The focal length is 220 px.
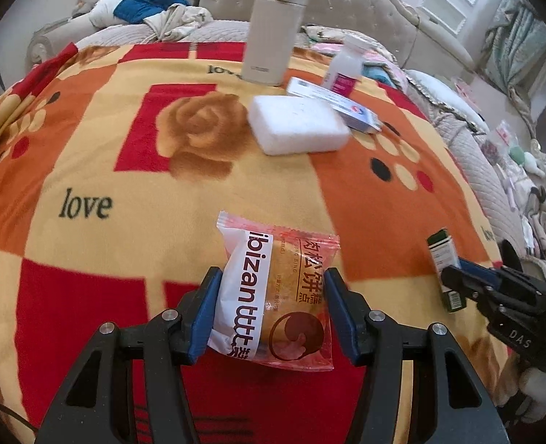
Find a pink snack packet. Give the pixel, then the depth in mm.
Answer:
(276, 294), 103 mm

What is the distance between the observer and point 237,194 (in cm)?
16.4

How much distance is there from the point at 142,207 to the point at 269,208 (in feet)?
0.306

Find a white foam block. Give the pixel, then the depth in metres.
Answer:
(298, 125), 0.178 metres

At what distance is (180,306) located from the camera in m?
0.083

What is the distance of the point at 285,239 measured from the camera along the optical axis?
0.116 metres

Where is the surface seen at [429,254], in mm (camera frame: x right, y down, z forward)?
(153, 33, 180)

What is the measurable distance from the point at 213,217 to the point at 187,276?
45mm

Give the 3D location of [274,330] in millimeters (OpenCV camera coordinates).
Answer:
(1, 52, 98)

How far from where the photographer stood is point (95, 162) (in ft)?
0.482

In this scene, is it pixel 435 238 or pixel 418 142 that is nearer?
pixel 435 238

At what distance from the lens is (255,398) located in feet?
0.314

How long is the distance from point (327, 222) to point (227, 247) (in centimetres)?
8.7

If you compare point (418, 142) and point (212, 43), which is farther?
point (212, 43)

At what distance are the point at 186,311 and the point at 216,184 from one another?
106 millimetres

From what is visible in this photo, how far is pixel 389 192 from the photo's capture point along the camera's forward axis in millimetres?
208

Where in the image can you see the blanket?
(94, 163)

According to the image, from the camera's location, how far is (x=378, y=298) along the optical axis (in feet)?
0.479

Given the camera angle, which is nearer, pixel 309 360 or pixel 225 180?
pixel 309 360

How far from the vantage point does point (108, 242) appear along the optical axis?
4.79 inches
